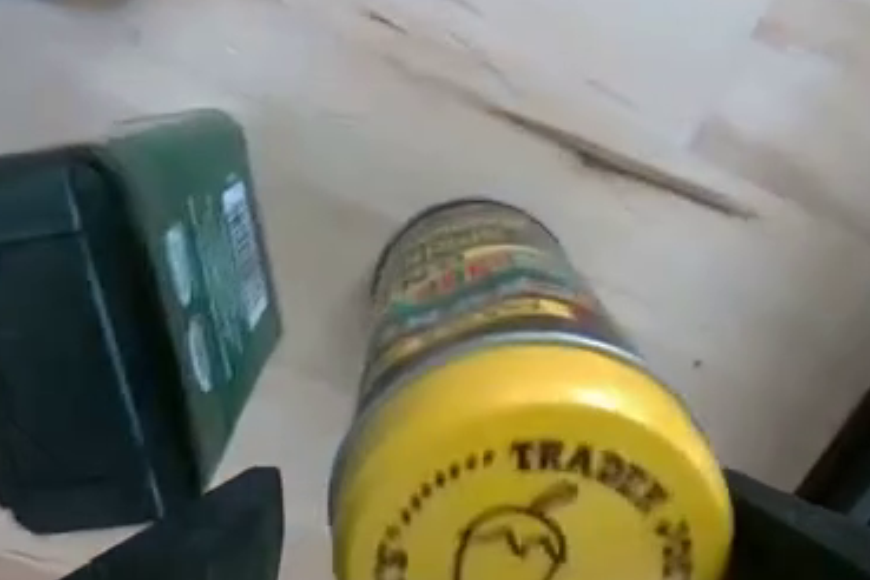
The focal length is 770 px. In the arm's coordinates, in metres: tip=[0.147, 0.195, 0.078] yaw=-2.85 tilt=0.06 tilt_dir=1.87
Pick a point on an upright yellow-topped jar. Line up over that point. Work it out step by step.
Upright yellow-topped jar: pixel (531, 519)
Where the gripper would land: (498, 498)
Gap right in the image ≈ 0.002 m
Gap up in the image ≈ 0.010 m (measured in the arm's xy plane; from this camera angle, the point appears below the landing spot)
Image right, in the arm's axes = (cos(yaw), sin(yaw)) = (cos(-2.85), sin(-2.85)) = (-0.958, -0.287)
Image up, in the arm's axes = (-sin(yaw), cos(yaw)) = (0.287, -0.958)
Move = gap right × image right + gap up × image up = 0.002 × (-0.958, -0.287) + 0.010 × (0.287, -0.958) = (0.001, -0.010) m
Goal = tip + move = (0.147, 0.195) + (0.001, -0.010) = (0.148, 0.185) m
Length of the move = √(0.001² + (-0.010)²) = 0.010 m
Lined up before the move (within 0.02 m)? 0.010 < 0.02, so yes
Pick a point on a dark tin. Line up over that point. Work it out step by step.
Dark tin: pixel (90, 319)
Where the gripper would land: (498, 498)
Gap right in the image ≈ -0.058 m
Gap up in the image ≈ 0.024 m
Image right, in the arm's axes = (cos(yaw), sin(yaw)) = (cos(-2.85), sin(-2.85)) = (-0.958, -0.287)
Image up, in the arm's axes = (-sin(yaw), cos(yaw)) = (0.287, -0.958)
Move = gap right × image right + gap up × image up = -0.058 × (-0.958, -0.287) + 0.024 × (0.287, -0.958) = (0.062, -0.006) m
Goal = tip + move = (0.147, 0.195) + (0.062, -0.006) = (0.209, 0.189) m
Length of the move = √(0.062² + (-0.006)²) = 0.062 m
Lined up before the move (within 0.02 m)? 0.062 ≥ 0.02, so no
